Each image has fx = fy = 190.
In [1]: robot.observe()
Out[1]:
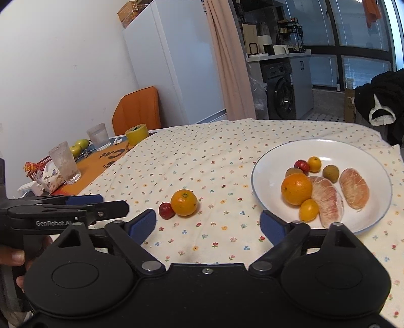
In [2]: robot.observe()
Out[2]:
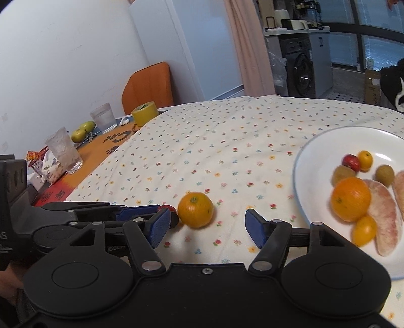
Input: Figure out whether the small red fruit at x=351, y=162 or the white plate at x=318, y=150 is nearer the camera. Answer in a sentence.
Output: Of the small red fruit at x=351, y=162 and the white plate at x=318, y=150, the one nearer the lens is the small red fruit.
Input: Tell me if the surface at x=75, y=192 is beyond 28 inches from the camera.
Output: no
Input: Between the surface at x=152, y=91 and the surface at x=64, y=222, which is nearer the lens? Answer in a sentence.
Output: Between the surface at x=64, y=222 and the surface at x=152, y=91, the one that comes first in depth is the surface at x=64, y=222.
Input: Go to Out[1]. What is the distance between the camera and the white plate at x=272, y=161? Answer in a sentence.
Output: From the lens, the white plate at x=272, y=161 is about 11 inches away.
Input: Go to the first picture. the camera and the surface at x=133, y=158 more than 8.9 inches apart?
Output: yes
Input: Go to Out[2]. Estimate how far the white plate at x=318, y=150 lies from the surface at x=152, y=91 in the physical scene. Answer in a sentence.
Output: distance from the surface at x=152, y=91 to the white plate at x=318, y=150 is roughly 45 inches
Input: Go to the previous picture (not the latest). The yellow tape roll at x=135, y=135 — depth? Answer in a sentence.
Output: Along the camera's viewing axis, the yellow tape roll at x=135, y=135 is 24 inches out.
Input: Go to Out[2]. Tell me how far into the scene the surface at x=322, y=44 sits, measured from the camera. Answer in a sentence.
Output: Along the camera's viewing axis, the surface at x=322, y=44 is 62 inches out.
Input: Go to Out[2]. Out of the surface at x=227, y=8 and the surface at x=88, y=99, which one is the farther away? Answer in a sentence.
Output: Comparing how far the surface at x=227, y=8 and the surface at x=88, y=99 are from the camera, the farther is the surface at x=88, y=99.
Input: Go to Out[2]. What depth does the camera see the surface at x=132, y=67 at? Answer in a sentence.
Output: The estimated depth of the surface at x=132, y=67 from the camera is 45 inches.
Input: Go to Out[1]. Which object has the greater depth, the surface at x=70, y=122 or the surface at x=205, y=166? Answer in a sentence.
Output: Between the surface at x=70, y=122 and the surface at x=205, y=166, the greater distance from the camera belongs to the surface at x=70, y=122.
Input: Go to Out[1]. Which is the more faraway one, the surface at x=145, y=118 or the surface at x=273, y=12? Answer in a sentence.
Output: Measured from the camera, the farther of the surface at x=145, y=118 and the surface at x=273, y=12 is the surface at x=273, y=12.
